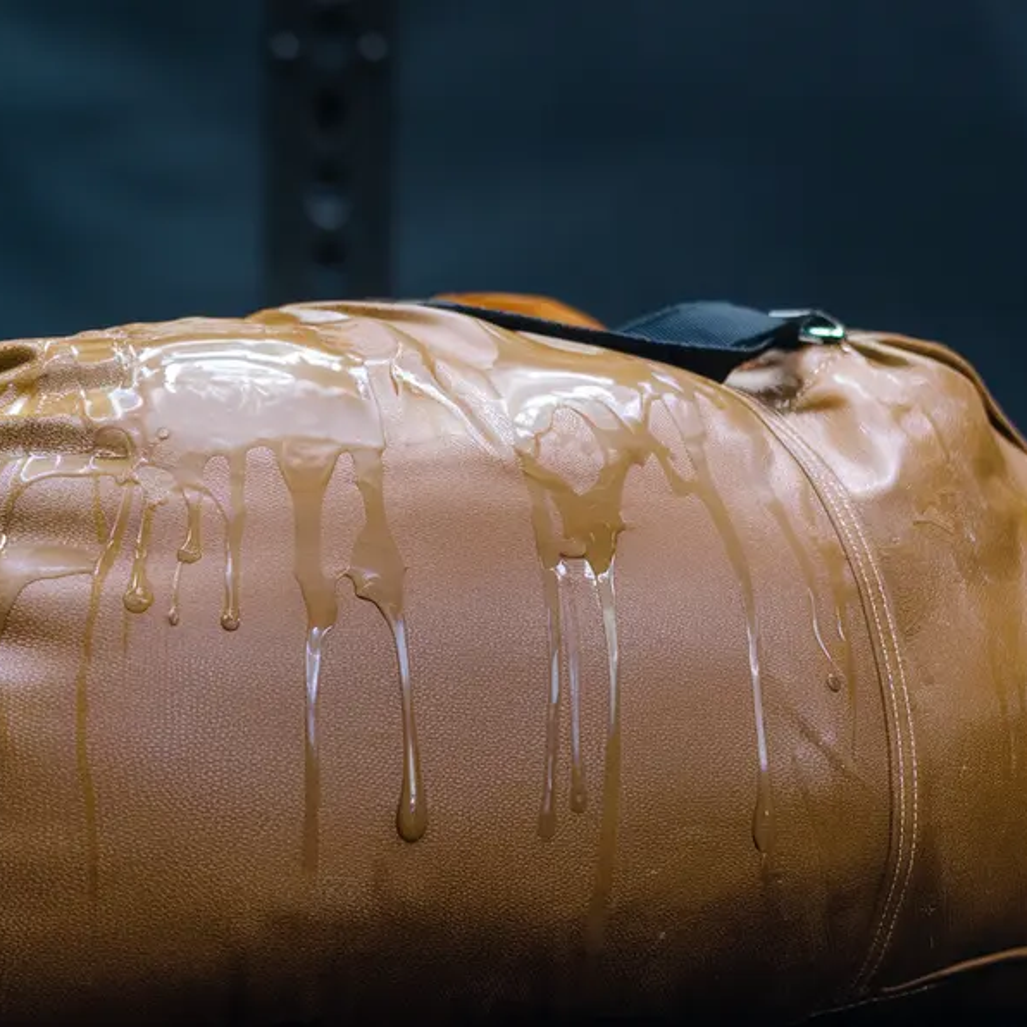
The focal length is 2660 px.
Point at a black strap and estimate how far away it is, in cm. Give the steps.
Pixel: (681, 335)
Endpoints: (426, 304), (836, 338)
Size in the image = sqrt((836 - 426)**2 + (338 - 304)**2) = 411 px
True size ~ 16.7 cm
Depth = focal length * true size / size in the image = 2660 * 16.7 / 411 = 108.1 cm
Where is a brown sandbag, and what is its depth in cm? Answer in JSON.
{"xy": [410, 700], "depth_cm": 94.1}
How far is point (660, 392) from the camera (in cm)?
102.1
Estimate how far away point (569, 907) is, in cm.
94.7
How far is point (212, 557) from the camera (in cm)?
95.2
